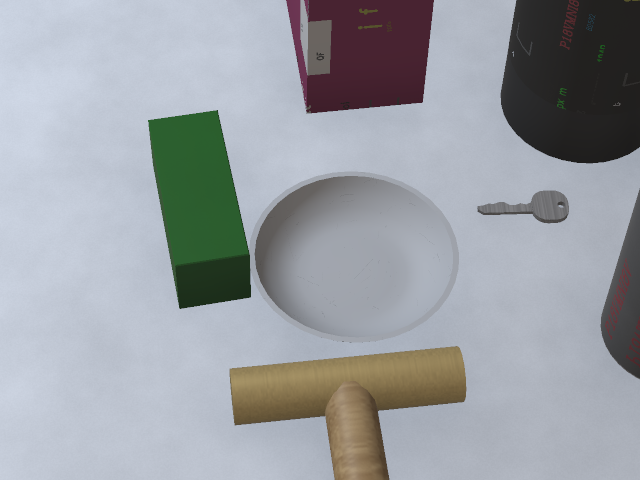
1 inch of clearance, enough for the block at (200,209)?
Options: No | Yes
Answer: No
2.8 inches of clearance, enough for the bowl at (353,256)?
Options: No | Yes
Answer: No
Length of the block at (200,209)?
Options: 8.6 inches | 1.8 inches | 4.0 inches | 0.8 inches
Answer: 4.0 inches
Where along the depth axis is the bowl at (353,256), counting from the camera?
Options: 15.0 inches | 31.0 inches
Answer: 31.0 inches
